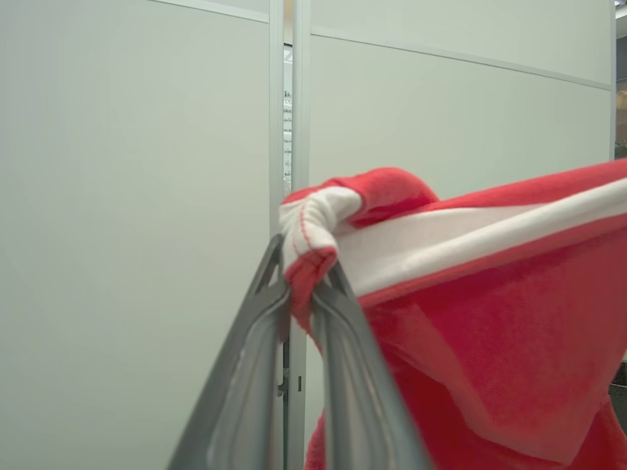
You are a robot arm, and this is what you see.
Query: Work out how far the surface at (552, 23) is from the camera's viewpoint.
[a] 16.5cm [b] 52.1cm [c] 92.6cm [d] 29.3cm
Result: c
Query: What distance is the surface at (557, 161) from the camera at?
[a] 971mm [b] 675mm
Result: a
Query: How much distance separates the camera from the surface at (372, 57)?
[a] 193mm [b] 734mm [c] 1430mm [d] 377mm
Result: b
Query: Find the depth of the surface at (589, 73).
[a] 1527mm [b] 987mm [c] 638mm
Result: b
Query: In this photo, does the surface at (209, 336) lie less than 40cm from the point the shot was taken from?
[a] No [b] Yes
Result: a
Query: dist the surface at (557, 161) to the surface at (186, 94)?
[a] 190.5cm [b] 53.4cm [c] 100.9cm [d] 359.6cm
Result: c
